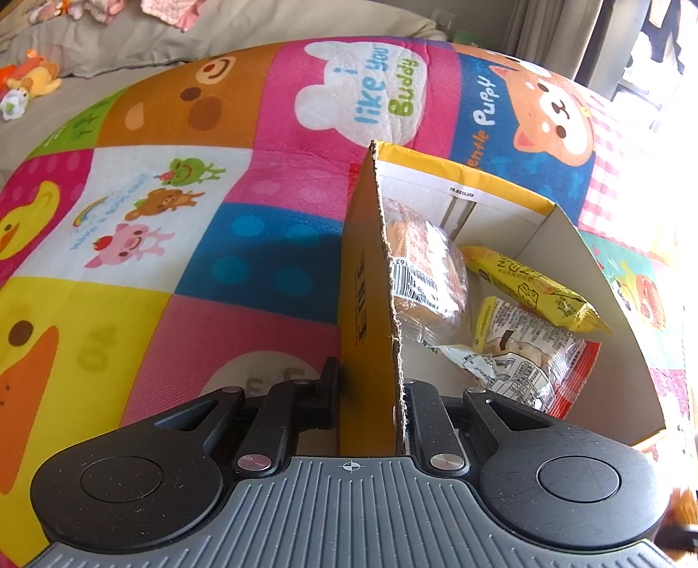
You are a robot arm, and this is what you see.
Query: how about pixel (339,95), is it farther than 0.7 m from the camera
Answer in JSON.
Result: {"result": false}
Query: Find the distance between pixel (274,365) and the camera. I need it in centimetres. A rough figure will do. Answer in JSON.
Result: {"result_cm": 16}
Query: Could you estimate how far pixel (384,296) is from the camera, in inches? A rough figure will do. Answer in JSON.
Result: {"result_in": 4}
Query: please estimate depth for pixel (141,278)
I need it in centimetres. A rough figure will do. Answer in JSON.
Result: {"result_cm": 17}
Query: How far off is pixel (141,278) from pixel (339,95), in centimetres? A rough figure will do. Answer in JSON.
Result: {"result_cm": 24}
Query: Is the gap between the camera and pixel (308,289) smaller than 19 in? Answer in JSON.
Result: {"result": true}
